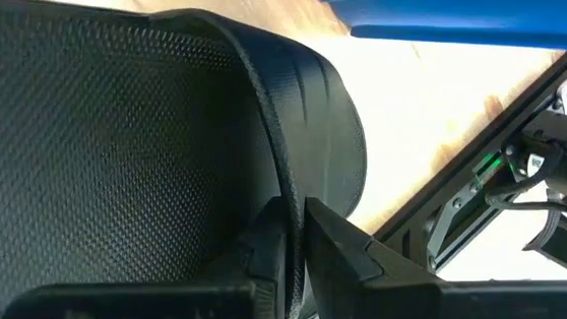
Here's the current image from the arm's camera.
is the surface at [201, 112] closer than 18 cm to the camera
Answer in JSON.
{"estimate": true}

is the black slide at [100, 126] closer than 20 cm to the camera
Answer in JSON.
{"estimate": true}

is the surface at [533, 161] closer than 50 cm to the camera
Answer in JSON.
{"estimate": true}

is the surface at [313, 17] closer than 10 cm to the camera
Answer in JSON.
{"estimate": false}

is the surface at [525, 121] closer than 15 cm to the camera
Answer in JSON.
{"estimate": false}

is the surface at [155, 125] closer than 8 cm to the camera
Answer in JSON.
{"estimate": false}

